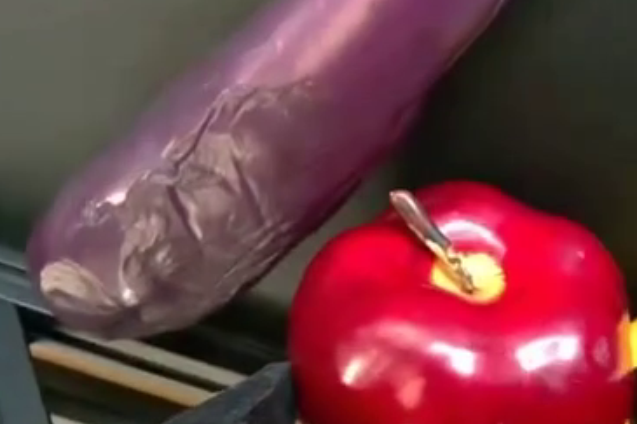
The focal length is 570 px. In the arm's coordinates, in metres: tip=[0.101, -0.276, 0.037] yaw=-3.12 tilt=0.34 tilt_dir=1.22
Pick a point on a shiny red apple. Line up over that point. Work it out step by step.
Shiny red apple: pixel (461, 320)
Where the gripper would land: (446, 390)
Gap right in the image ≈ 0.001 m
Gap up in the image ≈ 0.023 m
Image right, in the arm's axes = (cos(yaw), sin(yaw)) = (cos(-3.12), sin(-3.12)) = (-1.000, -0.022)
Image up, in the arm's axes = (-sin(yaw), cos(yaw)) = (0.022, -1.000)
Move = gap right × image right + gap up × image up = 0.001 × (-1.000, -0.022) + 0.023 × (0.022, -1.000) = (0.000, -0.023) m
Target = tip + move = (0.101, -0.276) + (0.000, -0.023) = (0.101, -0.299) m
Length of the move = √(0.000² + (-0.023)²) = 0.023 m
Lined up before the move (within 0.02 m)? 0.023 ≥ 0.02, so no
